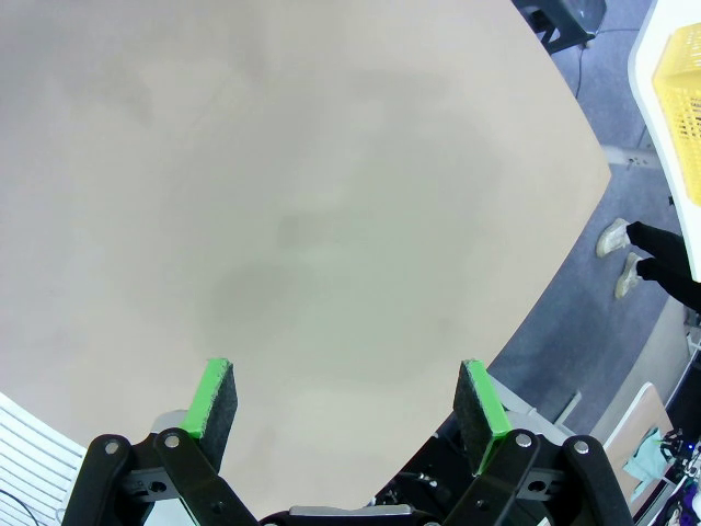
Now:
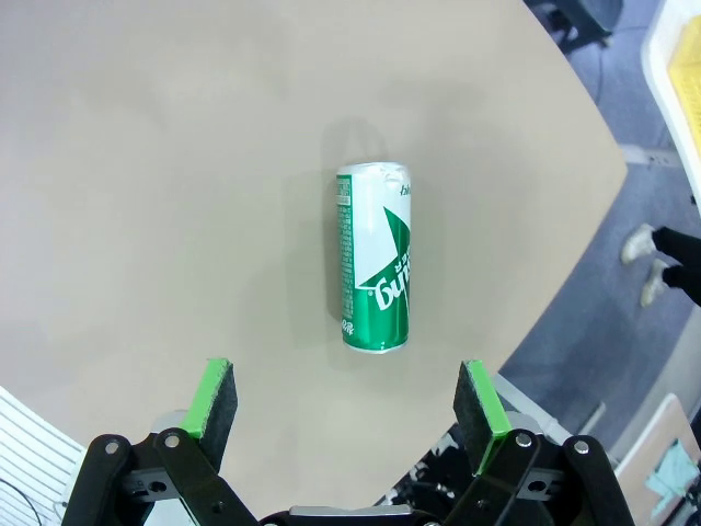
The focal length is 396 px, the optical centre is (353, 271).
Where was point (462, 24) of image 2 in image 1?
[465, 38]
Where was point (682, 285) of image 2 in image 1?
[657, 278]
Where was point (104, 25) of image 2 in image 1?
[116, 28]
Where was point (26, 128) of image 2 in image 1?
[34, 133]
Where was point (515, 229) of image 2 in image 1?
[508, 232]
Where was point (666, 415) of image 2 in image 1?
[643, 403]
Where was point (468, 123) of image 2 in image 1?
[468, 133]
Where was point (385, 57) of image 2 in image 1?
[393, 69]
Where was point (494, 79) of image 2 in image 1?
[492, 91]
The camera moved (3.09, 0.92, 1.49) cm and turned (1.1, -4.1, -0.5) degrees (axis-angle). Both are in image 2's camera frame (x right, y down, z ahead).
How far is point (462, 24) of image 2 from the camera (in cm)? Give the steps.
In image 1: (465, 38)
Lens distortion: too large to triangulate
Depth by eye: about 29.4 cm
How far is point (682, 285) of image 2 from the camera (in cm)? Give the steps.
In image 1: (657, 278)
Lens distortion: too large to triangulate
Depth by eye: about 144.8 cm
